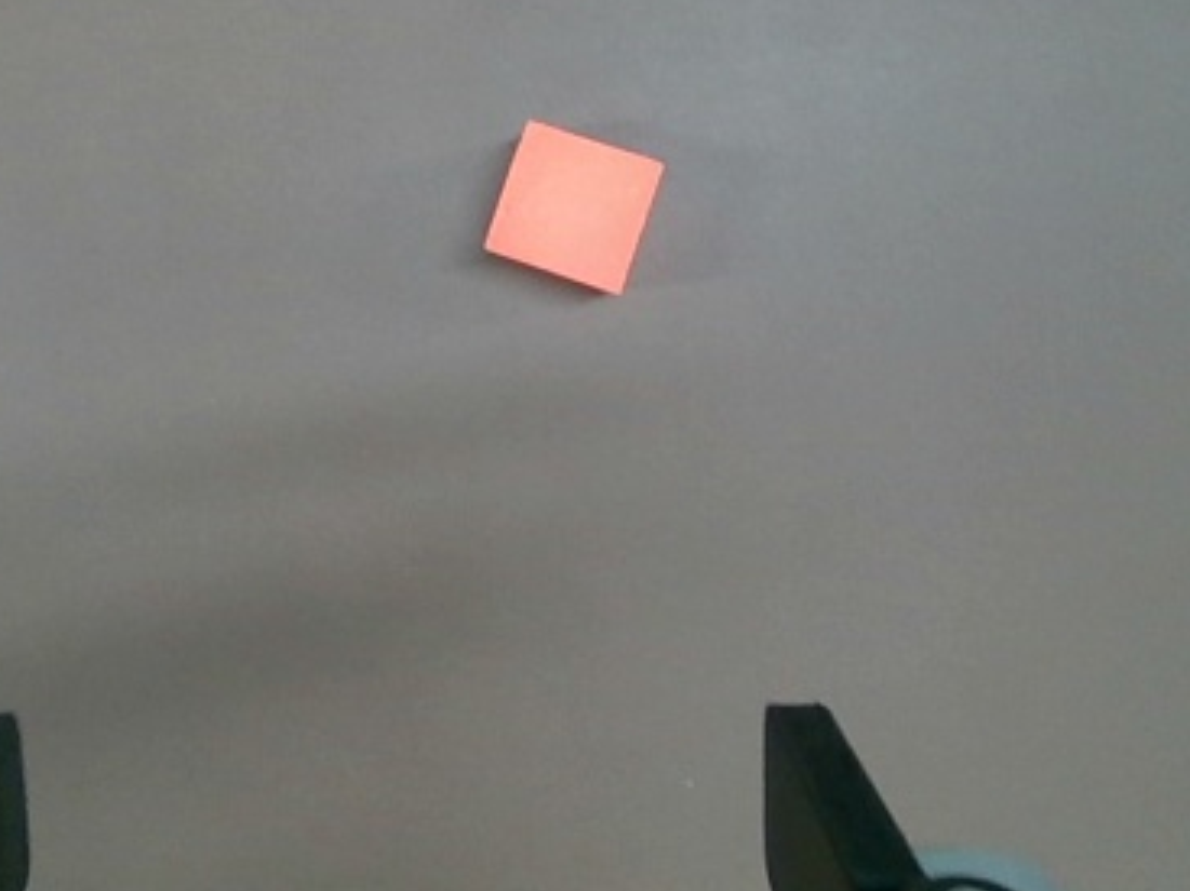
<question>Can you estimate how wide the orange cube at column 575, row 205 actually is? Tell me briefly.</question>
<answer>Something like 65 mm.</answer>
<question>Can you tell how far the orange cube at column 575, row 205 is from the camera? Tell me briefly.</question>
<answer>Approximately 540 mm.</answer>
